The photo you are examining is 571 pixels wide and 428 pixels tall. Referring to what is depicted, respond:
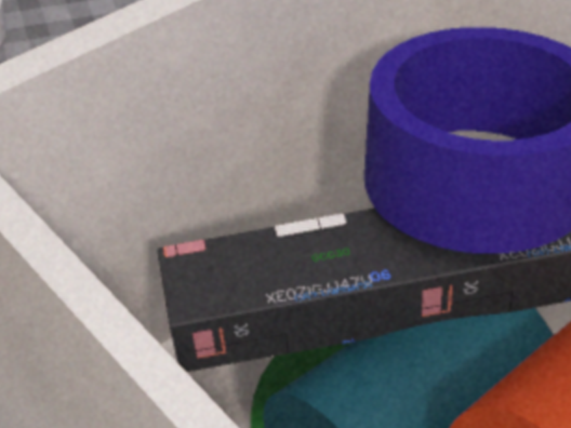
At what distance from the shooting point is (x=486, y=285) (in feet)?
1.58

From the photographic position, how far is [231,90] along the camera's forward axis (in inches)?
20.27

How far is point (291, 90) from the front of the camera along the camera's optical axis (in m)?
0.55

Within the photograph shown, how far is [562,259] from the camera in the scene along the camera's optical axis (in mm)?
478

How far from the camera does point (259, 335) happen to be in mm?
477

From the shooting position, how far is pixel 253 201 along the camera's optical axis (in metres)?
0.59

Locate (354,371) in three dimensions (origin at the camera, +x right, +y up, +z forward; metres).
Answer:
(0.029, -0.065, 0.473)

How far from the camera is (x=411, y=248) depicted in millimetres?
481

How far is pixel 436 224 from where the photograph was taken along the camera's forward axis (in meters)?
0.46

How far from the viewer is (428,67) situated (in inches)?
19.78
